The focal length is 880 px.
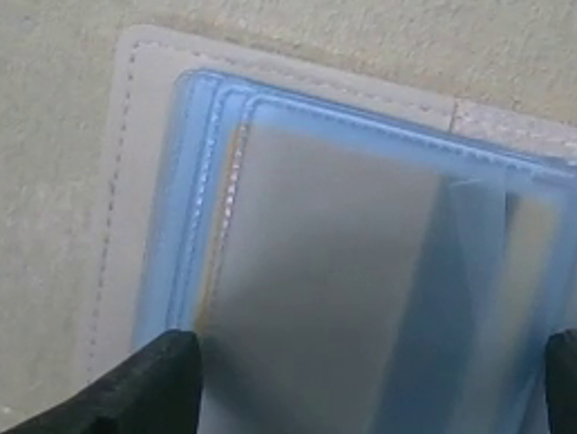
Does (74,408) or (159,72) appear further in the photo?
(159,72)

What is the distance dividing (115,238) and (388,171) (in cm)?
5.3

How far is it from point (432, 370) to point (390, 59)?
5.6 centimetres

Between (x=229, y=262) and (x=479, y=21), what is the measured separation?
0.061m

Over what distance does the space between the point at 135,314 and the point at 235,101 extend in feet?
0.149

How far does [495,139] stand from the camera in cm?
14.7

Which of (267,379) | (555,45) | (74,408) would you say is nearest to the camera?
(74,408)

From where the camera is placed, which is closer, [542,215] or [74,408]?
[74,408]

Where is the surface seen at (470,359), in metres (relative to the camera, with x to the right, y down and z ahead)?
(0.033, 0.026, 0.156)

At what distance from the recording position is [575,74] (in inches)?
5.58

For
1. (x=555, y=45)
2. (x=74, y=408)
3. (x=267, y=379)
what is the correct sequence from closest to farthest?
(x=74, y=408) → (x=555, y=45) → (x=267, y=379)

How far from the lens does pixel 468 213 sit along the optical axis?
0.150 metres

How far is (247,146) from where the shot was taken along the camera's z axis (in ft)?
0.514

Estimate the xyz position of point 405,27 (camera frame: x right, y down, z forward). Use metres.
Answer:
(0.020, -0.031, 0.146)

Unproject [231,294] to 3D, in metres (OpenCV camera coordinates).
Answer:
(-0.010, 0.014, 0.164)

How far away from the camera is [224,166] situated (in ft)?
0.520

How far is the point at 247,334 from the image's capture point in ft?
0.542

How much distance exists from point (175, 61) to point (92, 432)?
0.076 metres

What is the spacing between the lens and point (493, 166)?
14.8 centimetres

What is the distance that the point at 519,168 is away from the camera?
147 mm

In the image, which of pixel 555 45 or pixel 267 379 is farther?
pixel 267 379

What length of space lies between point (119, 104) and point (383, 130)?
0.047 meters

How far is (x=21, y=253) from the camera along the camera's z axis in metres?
0.172
